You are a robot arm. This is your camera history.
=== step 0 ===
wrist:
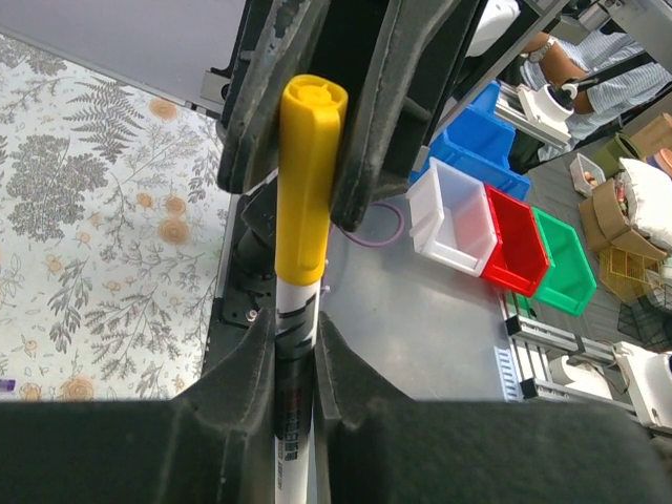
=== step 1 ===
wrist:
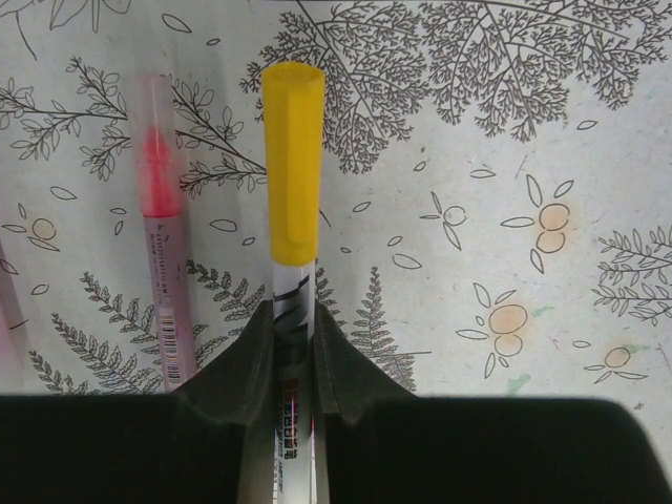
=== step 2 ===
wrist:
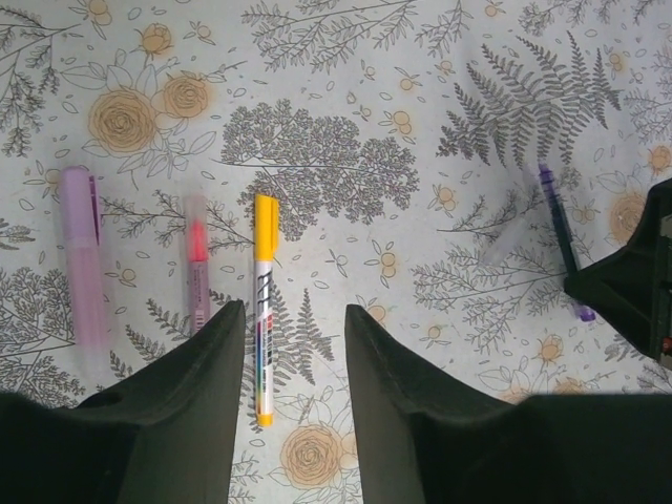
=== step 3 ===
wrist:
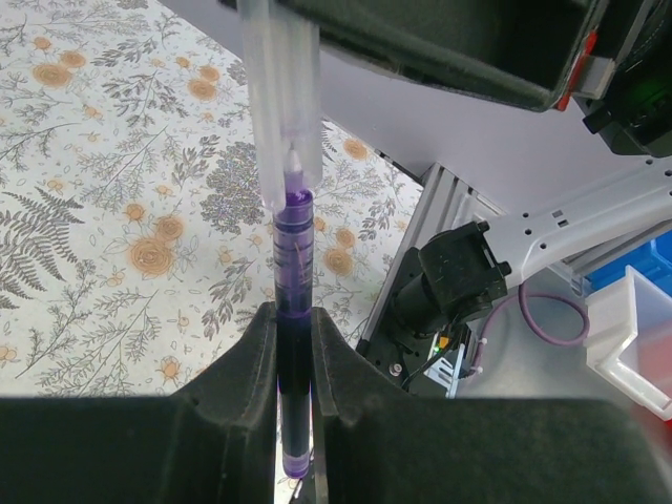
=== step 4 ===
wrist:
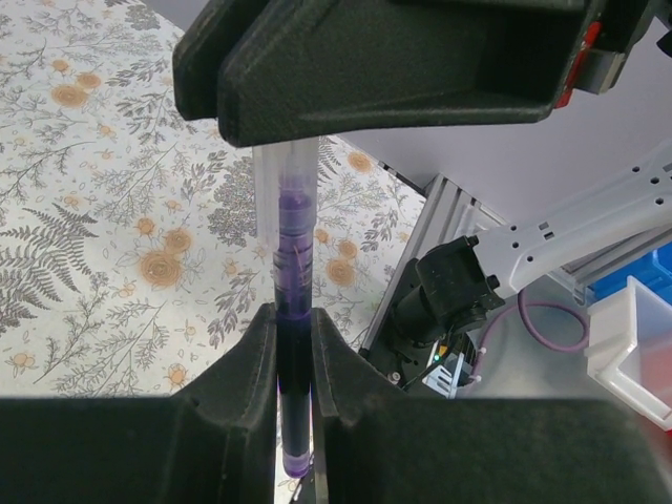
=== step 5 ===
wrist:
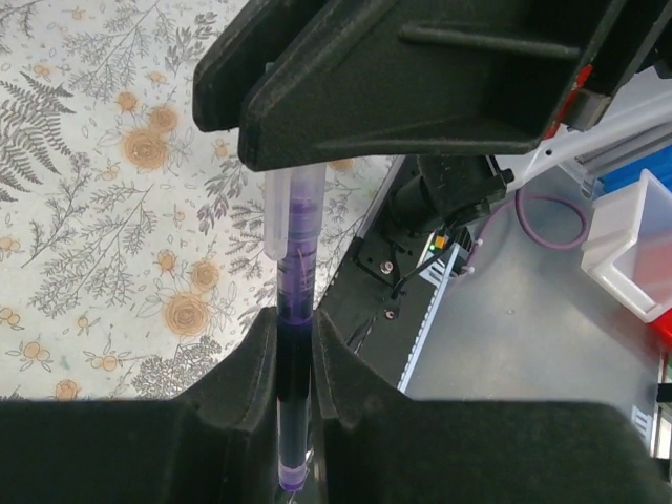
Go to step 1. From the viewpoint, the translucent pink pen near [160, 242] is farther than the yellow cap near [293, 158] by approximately 4.8 centimeters.
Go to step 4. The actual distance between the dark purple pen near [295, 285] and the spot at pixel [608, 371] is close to 66.3 centimeters.
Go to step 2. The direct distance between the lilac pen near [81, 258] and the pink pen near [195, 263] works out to 6.2 centimeters.
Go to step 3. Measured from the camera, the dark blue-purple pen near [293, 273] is 11.0 centimeters away.
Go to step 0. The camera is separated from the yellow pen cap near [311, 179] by 8.5 centimeters.
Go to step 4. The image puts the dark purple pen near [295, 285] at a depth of 11.2 centimeters.
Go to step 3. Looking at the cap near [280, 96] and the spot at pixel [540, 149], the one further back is the spot at pixel [540, 149].
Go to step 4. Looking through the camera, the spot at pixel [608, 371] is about 63.3 centimeters away.
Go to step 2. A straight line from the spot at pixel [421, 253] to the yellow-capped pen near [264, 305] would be 11.1 centimeters long.
